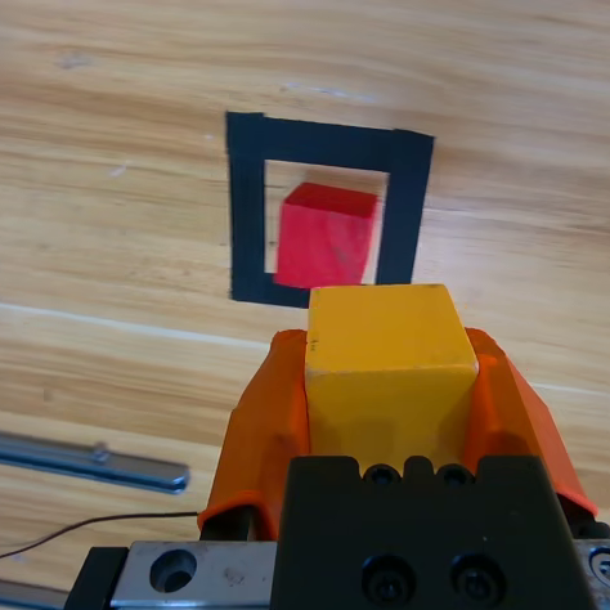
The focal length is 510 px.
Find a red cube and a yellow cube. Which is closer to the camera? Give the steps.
Red cube: pixel (324, 234), depth ≈ 22.6 cm
Yellow cube: pixel (388, 362), depth ≈ 11.6 cm
Comparison: 11.6 < 22.6
Answer: yellow cube
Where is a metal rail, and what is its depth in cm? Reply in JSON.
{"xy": [67, 456], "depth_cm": 36.2}
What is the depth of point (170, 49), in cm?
23.5
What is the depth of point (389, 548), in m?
0.068
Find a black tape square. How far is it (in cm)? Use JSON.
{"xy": [247, 207], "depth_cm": 26.7}
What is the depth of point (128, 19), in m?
0.231
